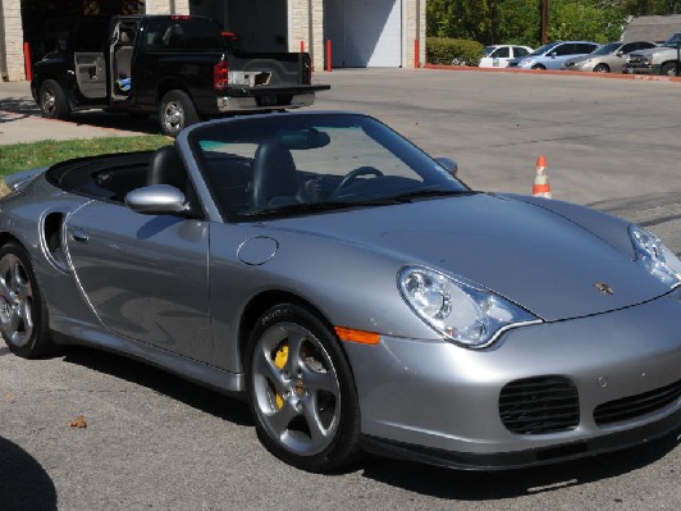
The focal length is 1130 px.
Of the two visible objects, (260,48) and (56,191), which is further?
(260,48)

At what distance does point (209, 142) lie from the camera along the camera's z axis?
548 cm

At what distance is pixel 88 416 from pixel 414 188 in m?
1.92

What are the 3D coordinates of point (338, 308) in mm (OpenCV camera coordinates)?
(-7, 202, 4336)

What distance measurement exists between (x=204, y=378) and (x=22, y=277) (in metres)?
1.76

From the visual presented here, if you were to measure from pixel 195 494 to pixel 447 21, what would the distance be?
5863 cm

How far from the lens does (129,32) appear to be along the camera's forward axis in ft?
61.5

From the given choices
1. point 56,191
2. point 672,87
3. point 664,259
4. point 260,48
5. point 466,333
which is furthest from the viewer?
point 260,48

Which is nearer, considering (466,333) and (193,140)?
(466,333)

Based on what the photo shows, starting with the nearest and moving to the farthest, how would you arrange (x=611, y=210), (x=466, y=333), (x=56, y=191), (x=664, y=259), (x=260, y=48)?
(x=466, y=333)
(x=664, y=259)
(x=56, y=191)
(x=611, y=210)
(x=260, y=48)

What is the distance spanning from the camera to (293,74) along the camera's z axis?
18.2 metres

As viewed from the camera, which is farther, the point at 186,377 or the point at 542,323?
the point at 186,377

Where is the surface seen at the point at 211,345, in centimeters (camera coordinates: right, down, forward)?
(-57, 40, 502)

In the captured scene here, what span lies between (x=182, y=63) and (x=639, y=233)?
13364mm

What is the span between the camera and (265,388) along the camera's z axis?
4.81 meters

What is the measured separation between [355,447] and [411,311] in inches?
24.0

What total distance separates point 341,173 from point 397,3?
137ft

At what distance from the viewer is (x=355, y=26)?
4753 centimetres

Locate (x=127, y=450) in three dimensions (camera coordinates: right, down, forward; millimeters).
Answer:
(-935, 853, 4961)

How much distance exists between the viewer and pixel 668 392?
4396 mm

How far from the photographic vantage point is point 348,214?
5.05 m

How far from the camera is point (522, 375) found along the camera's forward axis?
405 centimetres

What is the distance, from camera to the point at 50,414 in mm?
5464
